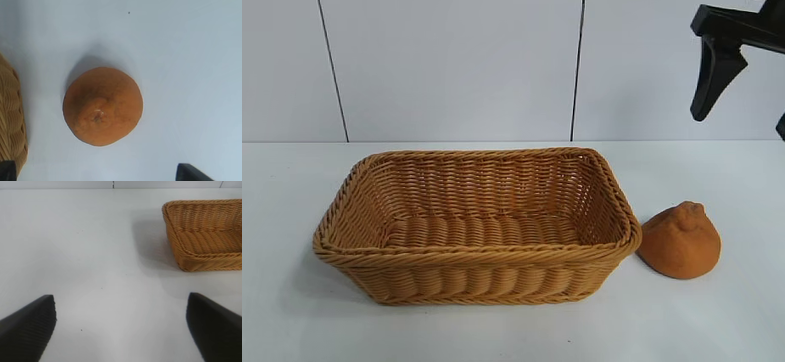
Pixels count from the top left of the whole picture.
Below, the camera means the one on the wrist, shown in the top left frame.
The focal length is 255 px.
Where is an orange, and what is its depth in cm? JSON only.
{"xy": [102, 106], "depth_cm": 22.6}
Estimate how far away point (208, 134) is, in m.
0.280
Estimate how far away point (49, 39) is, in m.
0.298
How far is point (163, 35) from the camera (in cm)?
27.5
